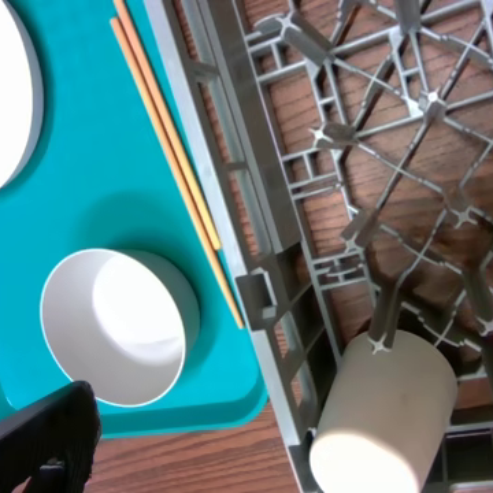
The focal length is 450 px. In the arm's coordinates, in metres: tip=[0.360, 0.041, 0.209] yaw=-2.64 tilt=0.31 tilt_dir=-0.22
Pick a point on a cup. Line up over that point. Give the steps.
Cup: pixel (121, 317)
Going straight down, the gripper lands at: (383, 231)
Gap right in the picture ≈ -0.207 m
Gap up in the picture ≈ -0.083 m
Picture right, in the arm's axes = (cos(yaw), sin(yaw)) = (cos(-2.64), sin(-2.64)) = (-0.877, -0.481)
Picture up, in the arm's axes = (-sin(yaw), cos(yaw)) = (0.481, -0.877)
Move = gap right · picture right + gap up · picture up = -0.207 · (-0.877, -0.481) + (-0.083) · (0.481, -0.877) = (0.142, 0.172) m
Goal = tip + move = (0.360, 0.041) + (0.142, 0.172) = (0.502, 0.213) m
Length of the move = √(0.142² + 0.172²) = 0.223 m
Lined up before the move (within 0.02 m)? 0.223 ≥ 0.02, so no
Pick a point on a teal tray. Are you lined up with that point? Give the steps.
Teal tray: pixel (89, 197)
Going straight down, the gripper lands at: (383, 231)
Gap right in the picture ≈ -0.232 m
Gap up in the picture ≈ 0.013 m
Picture right, in the arm's axes = (cos(yaw), sin(yaw)) = (cos(-2.64), sin(-2.64)) = (-0.877, -0.481)
Picture up, in the arm's axes = (-sin(yaw), cos(yaw)) = (0.481, -0.877)
Move = gap right · picture right + gap up · picture up = -0.232 · (-0.877, -0.481) + 0.013 · (0.481, -0.877) = (0.210, 0.100) m
Goal = tip + move = (0.360, 0.041) + (0.210, 0.100) = (0.570, 0.141) m
Length of the move = √(0.210² + 0.100²) = 0.233 m
Lined up (within 0.02 m)? 0.233 ≥ 0.02, so no
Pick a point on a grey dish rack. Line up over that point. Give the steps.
Grey dish rack: pixel (285, 274)
Going straight down, the gripper lands at: (383, 231)
Gap right in the picture ≈ -0.055 m
Gap up in the picture ≈ -0.023 m
Picture right, in the arm's axes = (cos(yaw), sin(yaw)) = (cos(-2.64), sin(-2.64)) = (-0.877, -0.481)
Picture up, in the arm's axes = (-sin(yaw), cos(yaw)) = (0.481, -0.877)
Move = gap right · picture right + gap up · picture up = -0.055 · (-0.877, -0.481) + (-0.023) · (0.481, -0.877) = (0.037, 0.047) m
Goal = tip + move = (0.360, 0.041) + (0.037, 0.047) = (0.397, 0.088) m
Length of the move = √(0.037² + 0.047²) = 0.060 m
Lined up before the move (within 0.02 m)? 0.060 ≥ 0.02, so no
